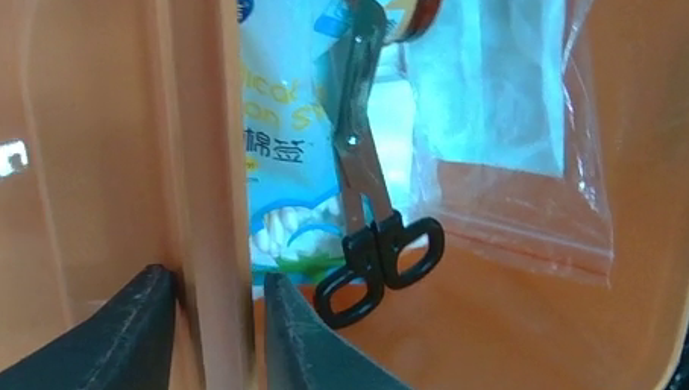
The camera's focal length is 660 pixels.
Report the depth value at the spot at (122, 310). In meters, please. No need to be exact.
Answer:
Roughly 0.11m.
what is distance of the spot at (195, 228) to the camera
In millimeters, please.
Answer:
Depth: 128mm.
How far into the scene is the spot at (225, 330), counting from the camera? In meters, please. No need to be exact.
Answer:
Estimated at 0.14m.
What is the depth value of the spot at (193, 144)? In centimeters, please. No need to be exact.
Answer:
Looks like 12cm.
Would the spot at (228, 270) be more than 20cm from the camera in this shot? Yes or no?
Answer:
no
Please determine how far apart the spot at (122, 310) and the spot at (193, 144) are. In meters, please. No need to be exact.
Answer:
Straight line: 0.03m.
